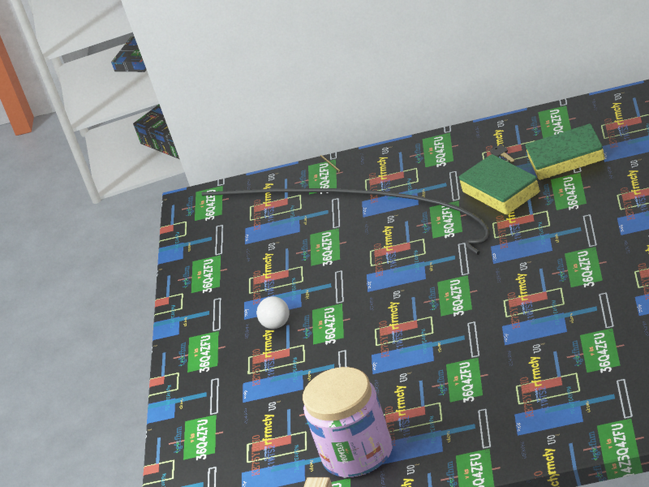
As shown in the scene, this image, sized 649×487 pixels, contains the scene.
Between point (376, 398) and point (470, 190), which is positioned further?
point (470, 190)

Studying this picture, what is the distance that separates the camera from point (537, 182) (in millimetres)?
2937

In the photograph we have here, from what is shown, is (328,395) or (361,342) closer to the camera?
(328,395)

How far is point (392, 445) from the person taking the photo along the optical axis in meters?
2.606

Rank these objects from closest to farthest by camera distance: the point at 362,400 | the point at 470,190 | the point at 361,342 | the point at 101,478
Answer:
the point at 362,400
the point at 361,342
the point at 470,190
the point at 101,478

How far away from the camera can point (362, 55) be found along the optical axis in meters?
3.331

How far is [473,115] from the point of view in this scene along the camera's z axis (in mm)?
3401

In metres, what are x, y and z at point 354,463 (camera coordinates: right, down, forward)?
(0.036, 0.262, 2.570)

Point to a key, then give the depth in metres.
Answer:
(501, 152), 3.042 metres

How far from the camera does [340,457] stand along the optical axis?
101.01 inches

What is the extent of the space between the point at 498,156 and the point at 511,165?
7.6cm

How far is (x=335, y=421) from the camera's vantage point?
2536mm

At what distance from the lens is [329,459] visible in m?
2.579

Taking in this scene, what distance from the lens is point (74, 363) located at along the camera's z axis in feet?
13.250

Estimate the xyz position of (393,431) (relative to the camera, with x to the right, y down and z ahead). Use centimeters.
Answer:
(8.4, 23.0, 263.7)

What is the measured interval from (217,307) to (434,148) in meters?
0.411

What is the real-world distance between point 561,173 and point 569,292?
26.3 cm

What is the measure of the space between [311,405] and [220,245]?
55.1cm
